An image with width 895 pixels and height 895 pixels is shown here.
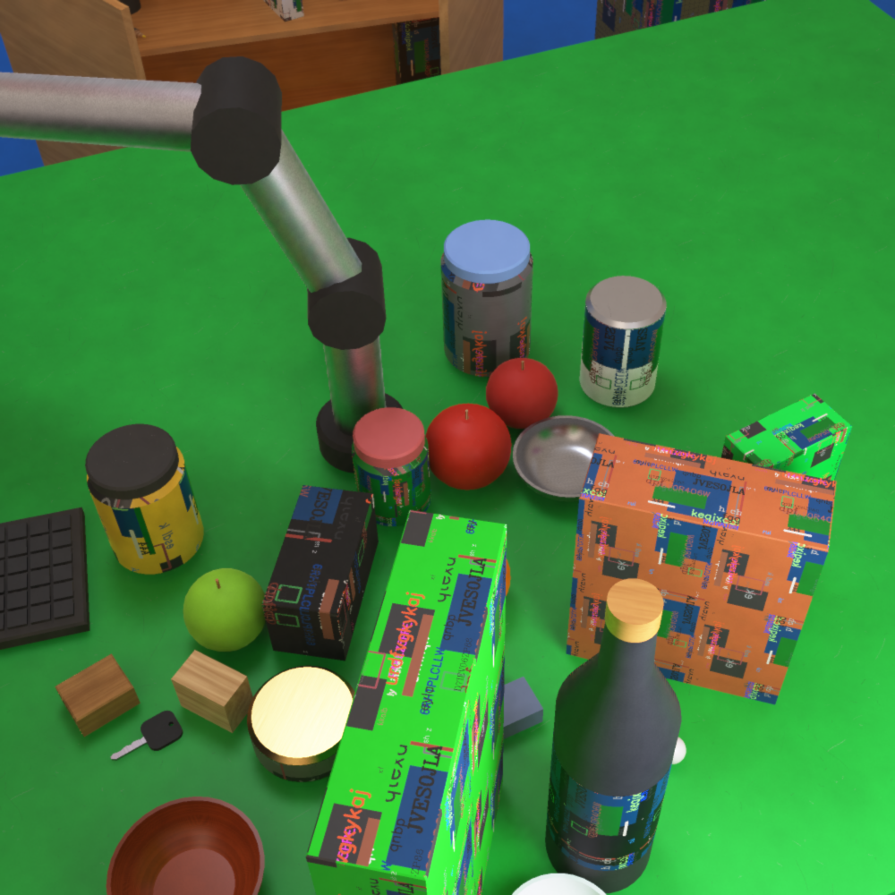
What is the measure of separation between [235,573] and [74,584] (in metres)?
0.155

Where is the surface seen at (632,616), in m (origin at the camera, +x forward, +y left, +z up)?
(0.624, -0.098, -0.089)

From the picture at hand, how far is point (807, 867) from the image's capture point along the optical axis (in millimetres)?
835

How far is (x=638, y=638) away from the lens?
0.630 m

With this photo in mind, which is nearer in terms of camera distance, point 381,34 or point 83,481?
point 83,481

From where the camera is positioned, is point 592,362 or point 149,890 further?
point 592,362

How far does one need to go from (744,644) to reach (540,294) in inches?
20.08

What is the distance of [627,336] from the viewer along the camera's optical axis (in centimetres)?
107.1

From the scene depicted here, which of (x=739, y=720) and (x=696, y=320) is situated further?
(x=696, y=320)

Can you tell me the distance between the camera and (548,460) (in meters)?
1.097

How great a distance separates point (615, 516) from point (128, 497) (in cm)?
39.5

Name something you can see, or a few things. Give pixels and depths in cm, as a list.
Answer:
- can (621, 341): 107.6 cm
- jar (144, 498): 95.4 cm

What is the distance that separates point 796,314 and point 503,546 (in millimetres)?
693

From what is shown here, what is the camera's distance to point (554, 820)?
2.599 feet

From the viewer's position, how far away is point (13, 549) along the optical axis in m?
1.026

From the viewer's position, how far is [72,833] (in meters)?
0.868

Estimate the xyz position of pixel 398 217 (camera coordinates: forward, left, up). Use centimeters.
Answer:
(136.0, 5.6, 26.5)

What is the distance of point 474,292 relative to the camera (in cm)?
109.3
